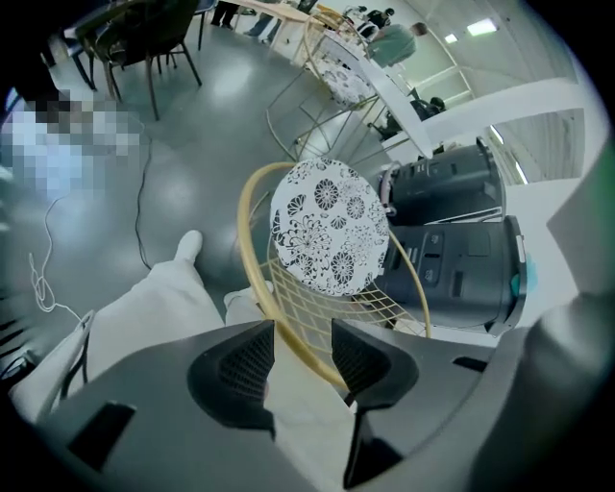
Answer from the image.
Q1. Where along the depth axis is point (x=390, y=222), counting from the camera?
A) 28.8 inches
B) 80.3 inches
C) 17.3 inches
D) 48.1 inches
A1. D

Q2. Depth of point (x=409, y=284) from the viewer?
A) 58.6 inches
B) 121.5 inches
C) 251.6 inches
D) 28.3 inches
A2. D

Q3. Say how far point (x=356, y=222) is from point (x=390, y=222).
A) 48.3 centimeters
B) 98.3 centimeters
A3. B

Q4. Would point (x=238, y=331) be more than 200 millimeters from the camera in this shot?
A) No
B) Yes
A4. A

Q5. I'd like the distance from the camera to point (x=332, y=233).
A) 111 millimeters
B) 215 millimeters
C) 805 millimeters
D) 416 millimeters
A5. D

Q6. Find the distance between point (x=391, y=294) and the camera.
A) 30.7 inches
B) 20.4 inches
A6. A

